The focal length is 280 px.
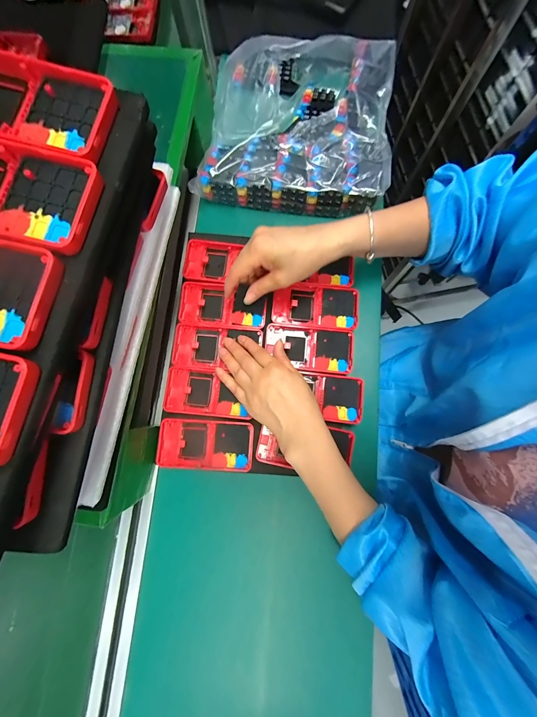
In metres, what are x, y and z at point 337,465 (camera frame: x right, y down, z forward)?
(0.078, 0.120, 0.315)

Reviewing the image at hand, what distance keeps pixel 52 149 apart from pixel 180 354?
0.827 feet

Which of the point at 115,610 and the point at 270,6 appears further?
the point at 270,6

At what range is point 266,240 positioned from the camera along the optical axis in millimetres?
314

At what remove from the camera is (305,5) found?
0.488 meters

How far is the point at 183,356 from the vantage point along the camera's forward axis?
39.4 cm

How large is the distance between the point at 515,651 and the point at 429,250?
15.08 inches

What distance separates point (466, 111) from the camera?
540 millimetres

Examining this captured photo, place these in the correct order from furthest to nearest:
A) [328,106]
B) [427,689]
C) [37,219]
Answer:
1. [328,106]
2. [427,689]
3. [37,219]

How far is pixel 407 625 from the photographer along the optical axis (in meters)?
0.253

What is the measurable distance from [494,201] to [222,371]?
0.377 m

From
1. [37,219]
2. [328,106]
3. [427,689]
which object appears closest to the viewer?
[37,219]

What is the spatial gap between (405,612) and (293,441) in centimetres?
18.0

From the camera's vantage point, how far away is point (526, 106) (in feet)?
1.416

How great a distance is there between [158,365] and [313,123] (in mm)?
459

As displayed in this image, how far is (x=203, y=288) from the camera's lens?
0.410 metres

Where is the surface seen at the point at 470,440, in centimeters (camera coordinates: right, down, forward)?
(18.3, 7.5, 25.3)

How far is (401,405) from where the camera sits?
0.416 meters

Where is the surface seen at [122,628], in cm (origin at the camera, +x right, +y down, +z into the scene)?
(-18.3, 33.9, 34.9)

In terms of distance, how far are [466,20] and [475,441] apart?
2.494ft

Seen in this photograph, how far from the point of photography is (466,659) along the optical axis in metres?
0.223

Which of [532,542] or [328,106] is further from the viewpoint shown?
[328,106]

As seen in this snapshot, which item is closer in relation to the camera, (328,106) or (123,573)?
(123,573)
